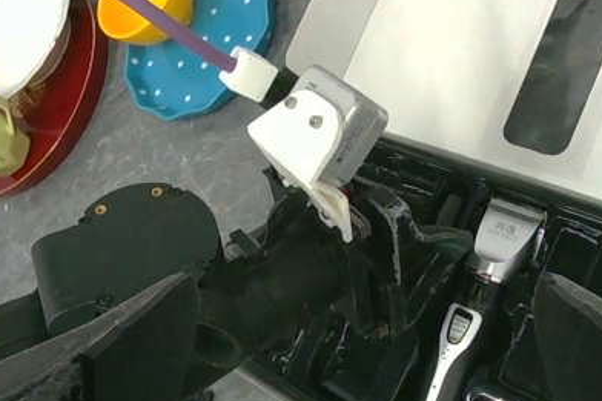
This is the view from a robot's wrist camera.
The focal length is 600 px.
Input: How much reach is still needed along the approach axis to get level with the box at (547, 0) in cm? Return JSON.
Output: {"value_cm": 29.1}
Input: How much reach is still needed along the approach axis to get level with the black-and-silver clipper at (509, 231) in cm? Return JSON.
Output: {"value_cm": 16.6}
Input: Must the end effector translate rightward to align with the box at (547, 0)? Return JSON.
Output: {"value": true}
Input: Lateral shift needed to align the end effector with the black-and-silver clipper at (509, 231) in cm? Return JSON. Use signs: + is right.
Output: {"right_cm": 9.5}
